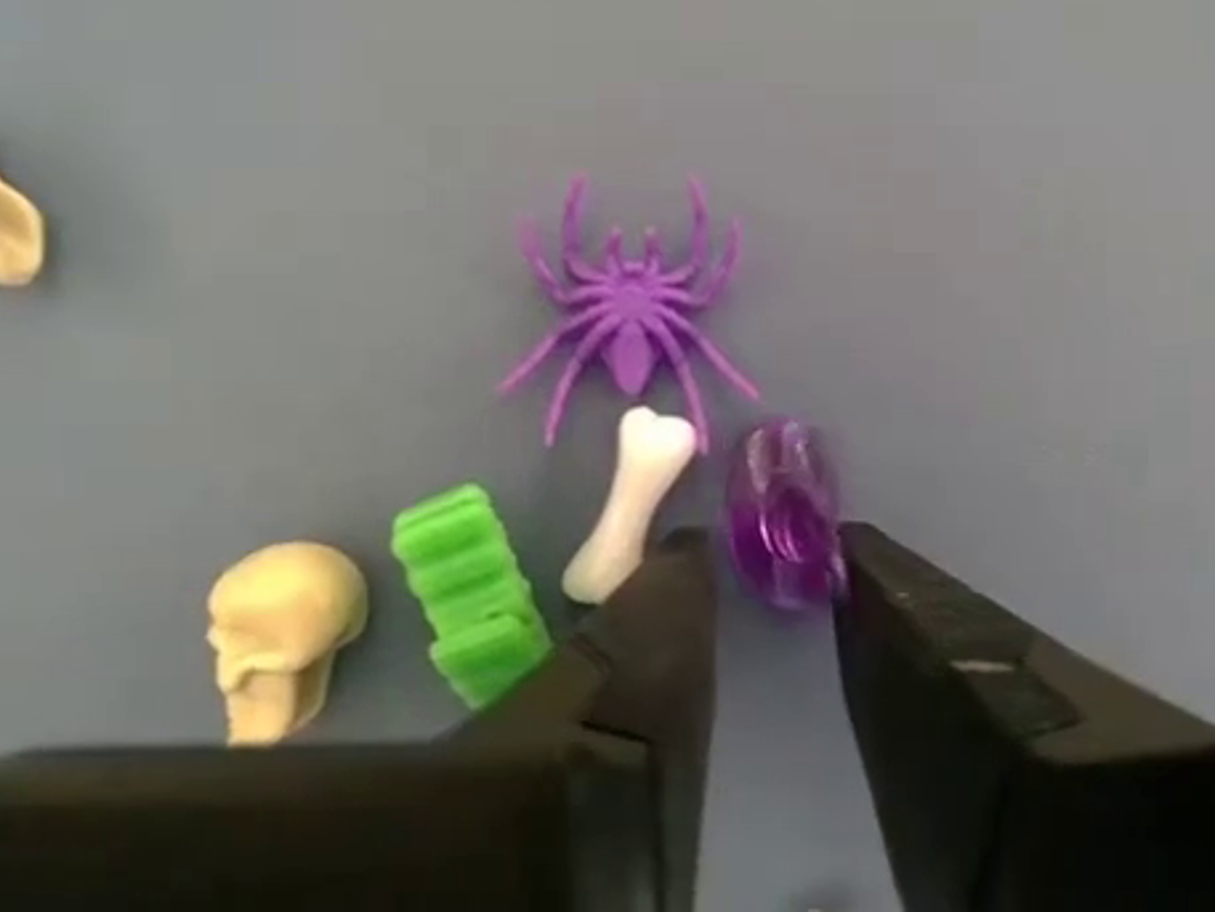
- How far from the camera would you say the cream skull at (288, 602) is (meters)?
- Maybe 0.092 m.
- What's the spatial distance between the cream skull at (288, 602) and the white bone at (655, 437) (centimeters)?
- Roughly 4.4 cm in a straight line.
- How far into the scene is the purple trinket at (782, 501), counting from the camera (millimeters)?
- Approximately 103 mm.
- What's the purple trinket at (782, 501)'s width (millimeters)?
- Somewhere near 13 mm.
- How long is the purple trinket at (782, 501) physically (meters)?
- Roughly 0.023 m at its longest.
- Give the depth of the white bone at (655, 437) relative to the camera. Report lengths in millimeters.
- It's 103 mm away.
